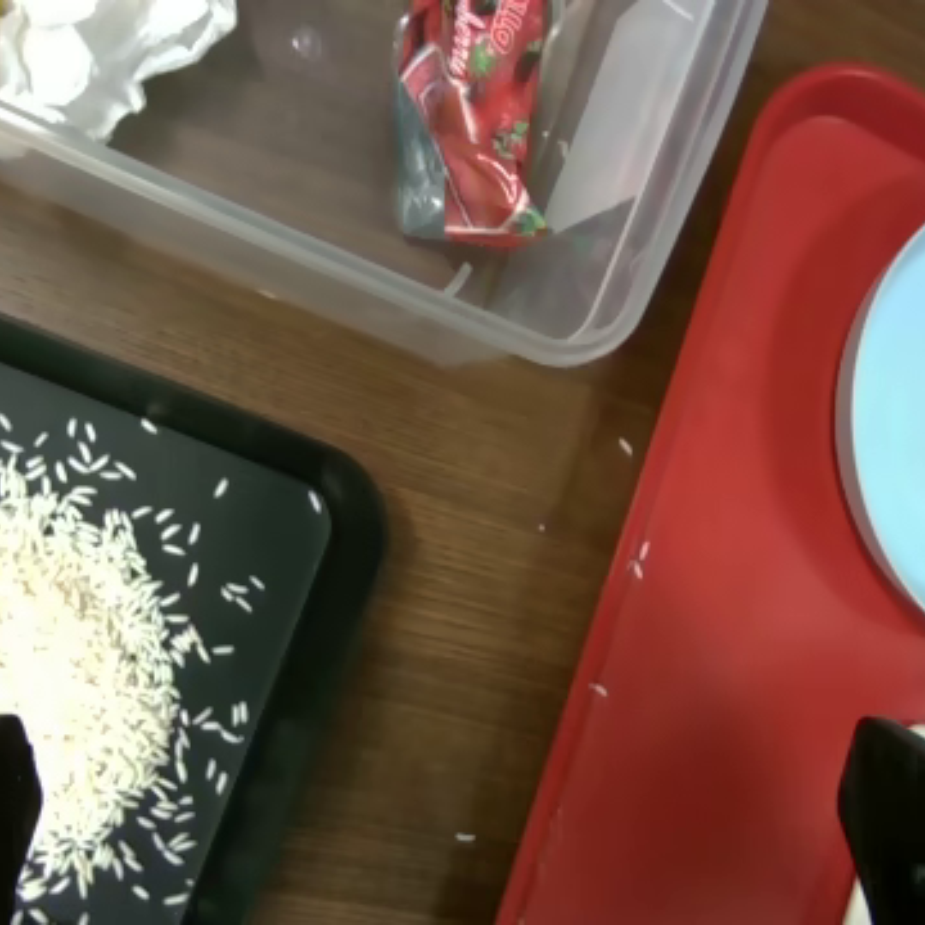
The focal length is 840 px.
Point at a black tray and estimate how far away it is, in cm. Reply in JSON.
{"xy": [322, 540], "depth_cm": 26.2}
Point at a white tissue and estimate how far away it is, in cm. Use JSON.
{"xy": [80, 50], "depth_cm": 21.2}
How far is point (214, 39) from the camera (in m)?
0.237
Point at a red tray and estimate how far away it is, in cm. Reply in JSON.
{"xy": [761, 643], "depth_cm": 30.4}
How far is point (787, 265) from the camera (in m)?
0.310
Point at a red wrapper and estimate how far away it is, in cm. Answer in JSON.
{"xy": [471, 39], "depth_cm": 24.8}
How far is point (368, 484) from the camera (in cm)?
26.6
